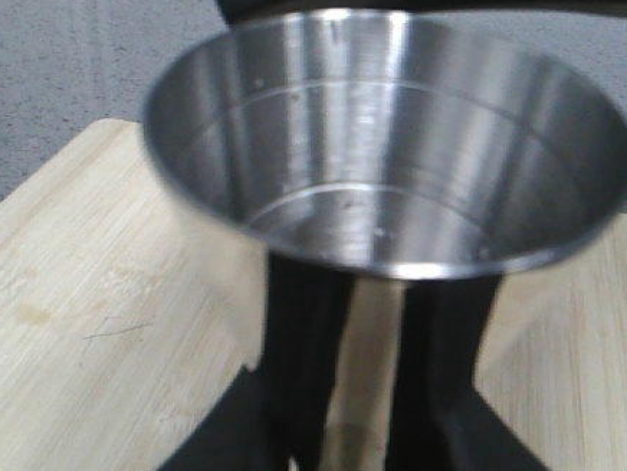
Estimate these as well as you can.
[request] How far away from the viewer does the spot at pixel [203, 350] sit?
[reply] It's 22.7 cm away.
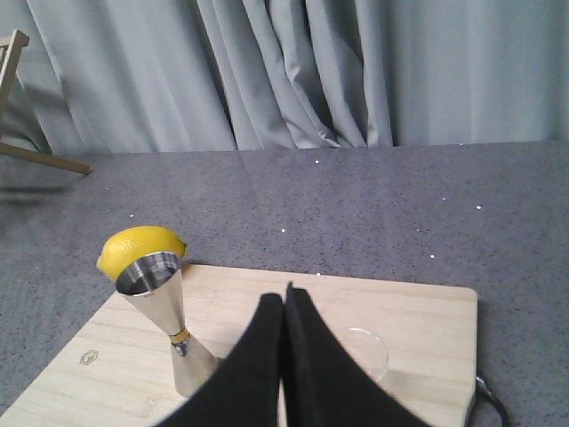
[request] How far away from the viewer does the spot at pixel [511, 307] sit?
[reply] It's 38.0 cm away.
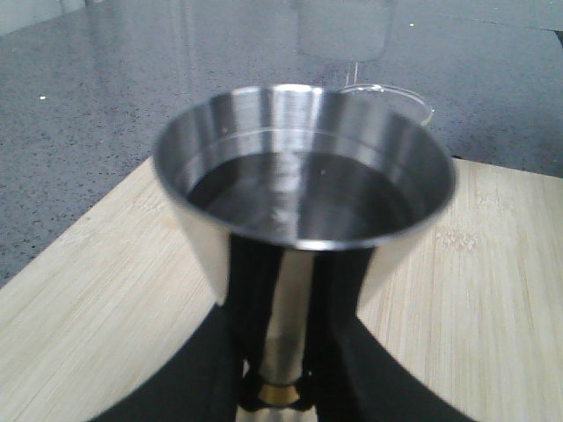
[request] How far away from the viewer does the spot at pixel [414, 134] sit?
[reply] It's 8.1 cm away.
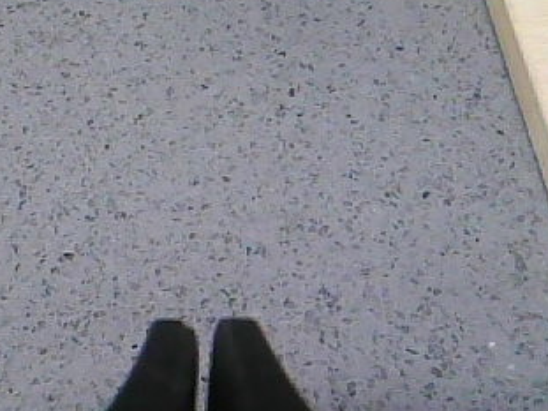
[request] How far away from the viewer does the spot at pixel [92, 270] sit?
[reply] It's 29.2 cm away.
